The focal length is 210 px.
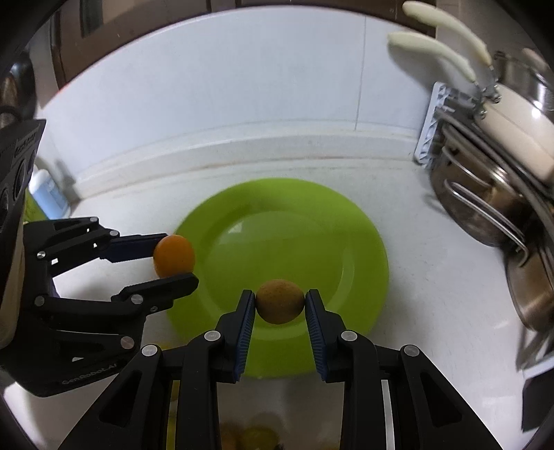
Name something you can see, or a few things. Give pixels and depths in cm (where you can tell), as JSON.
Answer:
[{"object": "orange", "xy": [173, 254], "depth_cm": 13.5}, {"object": "soap bottle", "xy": [47, 196]}, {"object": "brown kiwi", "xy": [279, 301], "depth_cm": 11.3}]

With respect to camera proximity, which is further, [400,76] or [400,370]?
[400,76]

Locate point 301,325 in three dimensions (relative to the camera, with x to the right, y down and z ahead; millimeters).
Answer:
(17, 72, 166)

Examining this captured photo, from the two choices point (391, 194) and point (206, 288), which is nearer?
point (206, 288)

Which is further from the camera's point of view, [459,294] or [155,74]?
[155,74]

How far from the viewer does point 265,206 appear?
25.2 cm

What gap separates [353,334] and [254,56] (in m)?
0.32

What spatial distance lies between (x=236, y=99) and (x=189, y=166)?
0.14 m

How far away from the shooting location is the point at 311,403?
13.0cm

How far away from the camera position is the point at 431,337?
15.1 centimetres

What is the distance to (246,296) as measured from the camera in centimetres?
11.1

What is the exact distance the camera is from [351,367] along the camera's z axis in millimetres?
61

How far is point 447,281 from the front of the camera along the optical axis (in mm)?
185

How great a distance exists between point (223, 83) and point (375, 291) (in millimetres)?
317

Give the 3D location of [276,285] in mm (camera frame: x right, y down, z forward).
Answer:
(-2, 27, 119)

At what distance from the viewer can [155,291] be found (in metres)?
0.11

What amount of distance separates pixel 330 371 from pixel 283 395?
0.352 feet

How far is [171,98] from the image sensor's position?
9.35 inches
